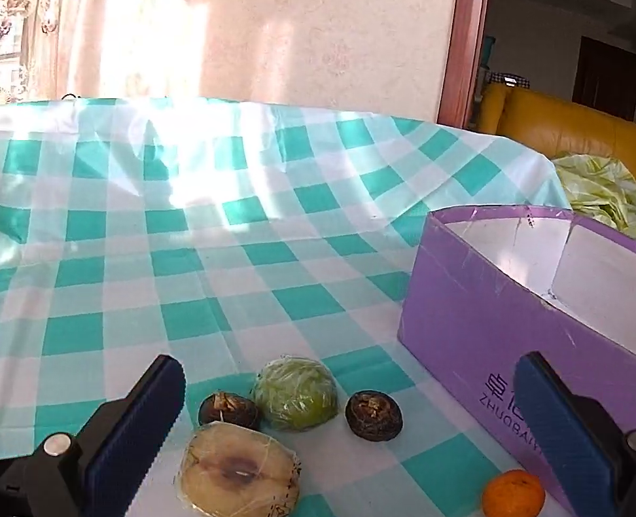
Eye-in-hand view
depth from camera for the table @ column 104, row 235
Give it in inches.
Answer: About 18.5 inches.
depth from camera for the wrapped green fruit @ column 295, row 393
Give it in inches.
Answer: About 9.5 inches.
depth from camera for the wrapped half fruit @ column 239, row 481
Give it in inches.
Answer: About 7.0 inches.
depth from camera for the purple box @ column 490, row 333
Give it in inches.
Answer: About 9.3 inches.
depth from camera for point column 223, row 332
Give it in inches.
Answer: About 13.1 inches.
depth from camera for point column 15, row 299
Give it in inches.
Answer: About 12.6 inches.
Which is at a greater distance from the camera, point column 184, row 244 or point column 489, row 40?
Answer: Point column 489, row 40.
